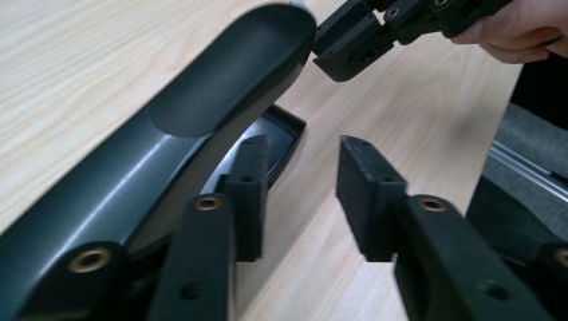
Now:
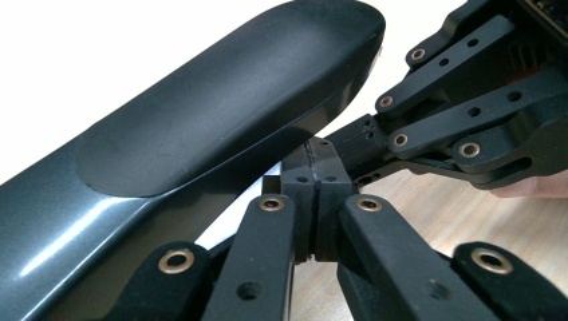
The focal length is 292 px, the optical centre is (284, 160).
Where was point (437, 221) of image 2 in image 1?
hidden
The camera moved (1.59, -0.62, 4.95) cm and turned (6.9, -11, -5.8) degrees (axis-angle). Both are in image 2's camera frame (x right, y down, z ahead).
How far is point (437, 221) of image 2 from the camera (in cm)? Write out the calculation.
In image 1: hidden, so can't triangulate
Estimated depth ~ 15.0 cm
